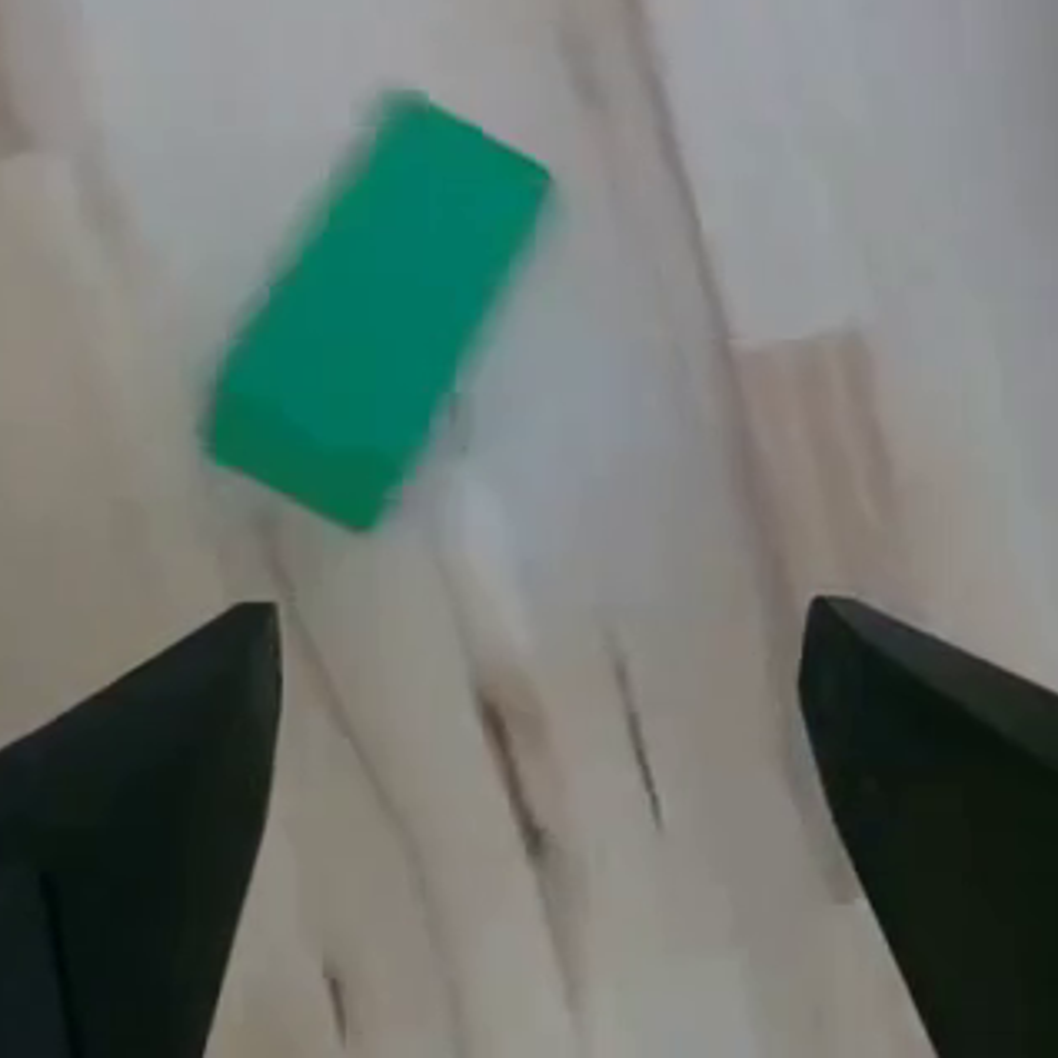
Depth reading at the green block? A rough figure will do. approximately 14 centimetres
Tell me how wide the green block is. A rough figure will do. approximately 3 centimetres
Give me the longest visible dimension of the green block. A rough figure will do. approximately 6 centimetres
